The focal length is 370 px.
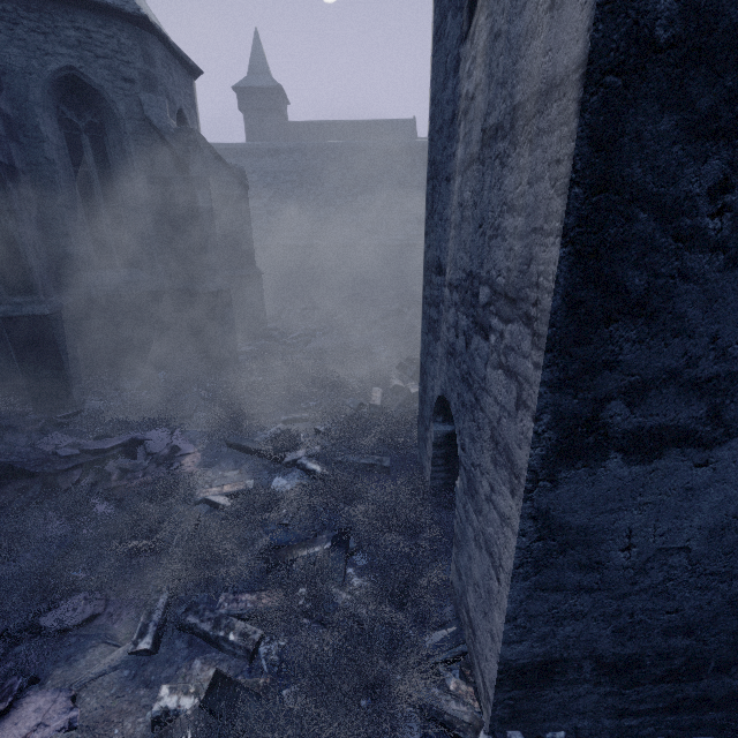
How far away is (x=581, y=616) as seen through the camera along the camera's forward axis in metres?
2.29

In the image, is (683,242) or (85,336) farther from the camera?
(85,336)

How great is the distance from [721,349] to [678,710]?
273 cm

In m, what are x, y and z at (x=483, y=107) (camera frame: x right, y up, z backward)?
(0.76, 1.74, -2.45)

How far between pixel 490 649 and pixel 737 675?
5.50 feet

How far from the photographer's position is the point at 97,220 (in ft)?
26.1

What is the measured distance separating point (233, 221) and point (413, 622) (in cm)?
1129

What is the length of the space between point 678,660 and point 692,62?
3.36 m

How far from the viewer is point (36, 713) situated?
9.36 feet

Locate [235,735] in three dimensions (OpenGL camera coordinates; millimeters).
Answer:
(-954, -2622, -2643)

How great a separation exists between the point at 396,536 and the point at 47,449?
18.8 feet

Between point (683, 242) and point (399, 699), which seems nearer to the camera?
point (683, 242)

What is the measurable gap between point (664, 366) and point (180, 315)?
31.1ft

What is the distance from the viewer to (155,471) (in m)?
5.68

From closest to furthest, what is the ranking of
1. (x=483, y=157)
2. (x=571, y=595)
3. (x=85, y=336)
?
(x=571, y=595), (x=483, y=157), (x=85, y=336)

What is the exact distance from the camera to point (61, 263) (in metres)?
7.41

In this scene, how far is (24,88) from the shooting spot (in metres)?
6.48

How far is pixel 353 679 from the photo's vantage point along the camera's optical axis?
9.61 feet

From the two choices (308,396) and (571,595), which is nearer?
(571,595)

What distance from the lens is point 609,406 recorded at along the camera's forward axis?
1817mm

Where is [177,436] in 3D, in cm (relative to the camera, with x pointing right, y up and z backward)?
(-347, -122, -666)

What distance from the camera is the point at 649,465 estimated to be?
76.3 inches

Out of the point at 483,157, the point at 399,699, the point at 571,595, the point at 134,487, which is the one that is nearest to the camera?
the point at 571,595
